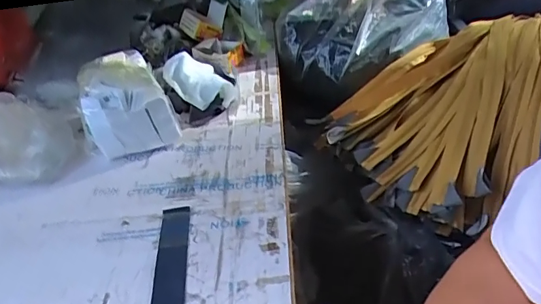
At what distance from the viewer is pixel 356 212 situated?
0.915 meters

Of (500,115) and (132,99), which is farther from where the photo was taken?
(500,115)

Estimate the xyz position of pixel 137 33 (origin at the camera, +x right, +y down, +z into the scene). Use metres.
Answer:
(-0.311, -0.278, 1.081)

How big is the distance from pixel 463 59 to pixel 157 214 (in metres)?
0.635

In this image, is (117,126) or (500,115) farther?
(500,115)

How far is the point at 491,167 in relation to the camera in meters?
0.778

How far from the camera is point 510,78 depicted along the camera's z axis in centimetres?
79.9

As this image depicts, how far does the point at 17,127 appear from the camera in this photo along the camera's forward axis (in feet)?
2.342

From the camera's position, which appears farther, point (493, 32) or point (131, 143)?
point (493, 32)

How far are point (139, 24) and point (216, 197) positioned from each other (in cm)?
60.3

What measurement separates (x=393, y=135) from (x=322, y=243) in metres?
0.241

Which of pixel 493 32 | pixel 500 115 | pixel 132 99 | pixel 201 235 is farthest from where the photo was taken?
pixel 493 32

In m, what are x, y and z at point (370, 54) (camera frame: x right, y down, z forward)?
(0.202, -0.198, 0.936)

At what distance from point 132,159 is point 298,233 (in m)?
0.325

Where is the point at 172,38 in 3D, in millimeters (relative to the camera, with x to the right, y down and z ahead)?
(-224, -260, 1054)

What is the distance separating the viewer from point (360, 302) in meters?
0.813

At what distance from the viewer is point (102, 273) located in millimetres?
563

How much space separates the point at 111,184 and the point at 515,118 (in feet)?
2.186

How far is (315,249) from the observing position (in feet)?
2.748

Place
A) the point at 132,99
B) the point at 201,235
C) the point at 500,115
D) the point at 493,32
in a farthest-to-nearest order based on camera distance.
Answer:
the point at 493,32 → the point at 500,115 → the point at 132,99 → the point at 201,235

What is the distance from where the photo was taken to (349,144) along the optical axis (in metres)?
0.915

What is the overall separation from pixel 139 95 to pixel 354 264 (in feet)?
1.557

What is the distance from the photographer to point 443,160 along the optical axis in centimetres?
80.7
